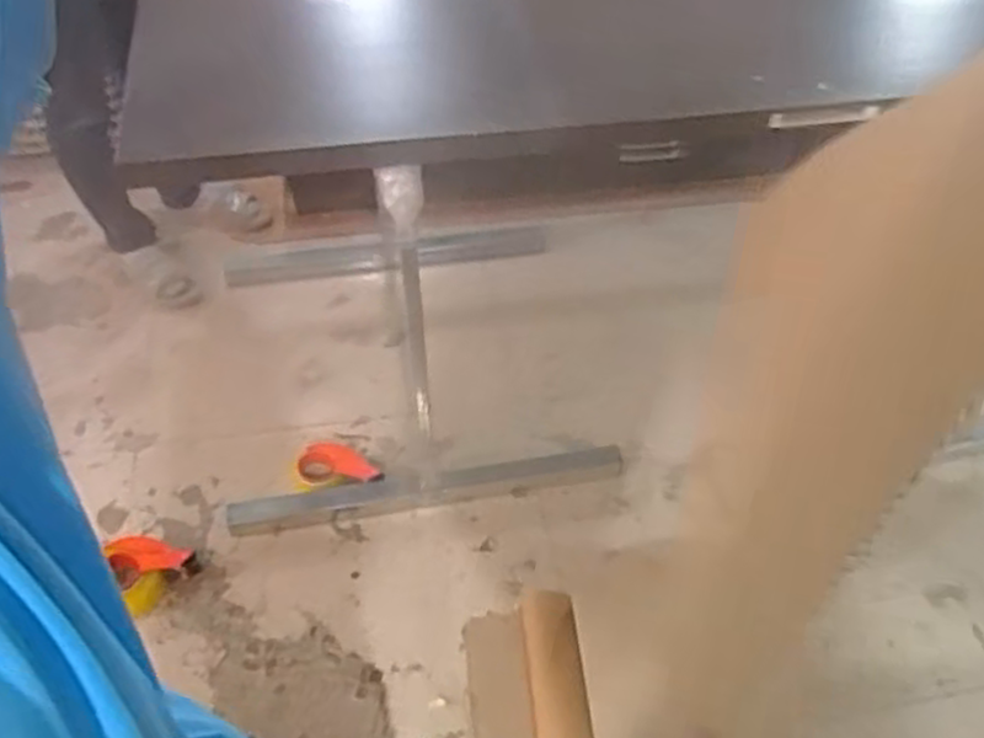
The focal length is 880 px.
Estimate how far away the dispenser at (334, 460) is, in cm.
182.1
